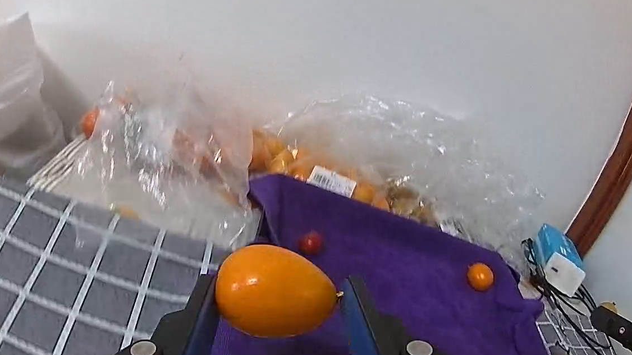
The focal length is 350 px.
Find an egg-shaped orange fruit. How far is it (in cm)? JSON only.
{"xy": [275, 291], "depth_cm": 10.1}
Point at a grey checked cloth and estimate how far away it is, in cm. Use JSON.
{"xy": [22, 256], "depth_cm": 20.8}
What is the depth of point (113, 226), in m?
0.265
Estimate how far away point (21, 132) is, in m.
0.374
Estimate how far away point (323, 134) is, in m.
0.444
